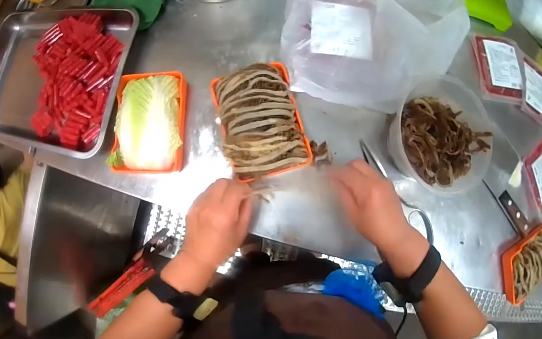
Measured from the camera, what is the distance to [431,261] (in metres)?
0.33

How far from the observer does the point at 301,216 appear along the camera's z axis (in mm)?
476

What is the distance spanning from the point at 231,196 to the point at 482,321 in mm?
381

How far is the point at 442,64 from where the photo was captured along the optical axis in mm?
369

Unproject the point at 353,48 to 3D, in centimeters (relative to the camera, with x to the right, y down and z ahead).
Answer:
(13.2, -18.9, 44.5)

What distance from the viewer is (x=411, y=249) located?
337 millimetres

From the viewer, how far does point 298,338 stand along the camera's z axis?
29.2 centimetres

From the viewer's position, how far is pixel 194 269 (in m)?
0.35

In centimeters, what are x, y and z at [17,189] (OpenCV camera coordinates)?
(-76.2, 5.6, 69.6)

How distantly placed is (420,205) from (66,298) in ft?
3.21

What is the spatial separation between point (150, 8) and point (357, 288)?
0.59 metres

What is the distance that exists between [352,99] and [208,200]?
0.851 ft

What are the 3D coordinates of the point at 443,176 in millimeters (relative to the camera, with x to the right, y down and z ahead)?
(252, 9, 395)

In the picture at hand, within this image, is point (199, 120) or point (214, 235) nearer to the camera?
point (214, 235)

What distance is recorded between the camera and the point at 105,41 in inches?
18.68

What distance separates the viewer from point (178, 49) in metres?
0.50

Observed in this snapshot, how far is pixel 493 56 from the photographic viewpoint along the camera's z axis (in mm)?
489

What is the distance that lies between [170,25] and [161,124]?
21.2 cm

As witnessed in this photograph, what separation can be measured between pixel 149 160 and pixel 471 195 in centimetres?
56.3
